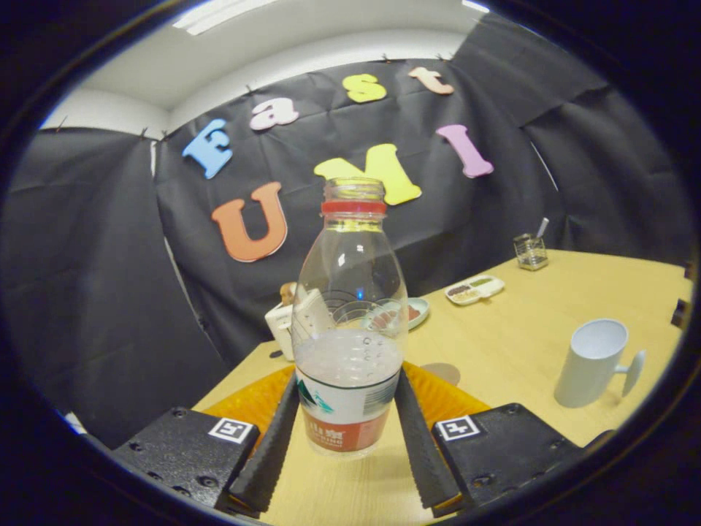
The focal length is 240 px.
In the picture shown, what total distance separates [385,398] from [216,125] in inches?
55.58

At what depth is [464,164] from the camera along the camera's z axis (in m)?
0.830

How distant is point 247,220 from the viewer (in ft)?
2.848

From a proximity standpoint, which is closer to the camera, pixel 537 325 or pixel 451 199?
pixel 537 325

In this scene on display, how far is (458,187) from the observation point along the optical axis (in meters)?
0.821

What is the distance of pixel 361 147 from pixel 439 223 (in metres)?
0.471

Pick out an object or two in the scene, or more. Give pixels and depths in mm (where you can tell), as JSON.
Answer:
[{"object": "wire holder", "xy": [530, 250]}, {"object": "compartment tray", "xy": [473, 290], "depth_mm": 615}, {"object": "bottle", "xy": [348, 321], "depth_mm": 99}, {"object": "wooden table", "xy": [528, 329], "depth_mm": 334}, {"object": "orange coaster", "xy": [447, 397], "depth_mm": 91}, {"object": "white cup", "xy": [589, 362]}]

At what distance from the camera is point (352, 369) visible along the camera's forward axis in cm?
9.7

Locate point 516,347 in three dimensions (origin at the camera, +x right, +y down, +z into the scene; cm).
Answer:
(28.1, 15.8, 30.6)

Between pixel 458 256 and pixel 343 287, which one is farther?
pixel 458 256

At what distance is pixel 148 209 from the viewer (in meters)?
0.770

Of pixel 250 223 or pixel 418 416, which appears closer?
pixel 418 416

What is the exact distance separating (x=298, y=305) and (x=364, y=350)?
0.125 feet

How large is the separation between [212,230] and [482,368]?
1.035 meters

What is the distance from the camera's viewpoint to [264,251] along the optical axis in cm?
85.5

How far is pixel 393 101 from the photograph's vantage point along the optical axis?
34.34 inches

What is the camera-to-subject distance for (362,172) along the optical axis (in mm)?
857

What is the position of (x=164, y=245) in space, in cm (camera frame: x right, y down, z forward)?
(-80.2, -10.0, 80.7)
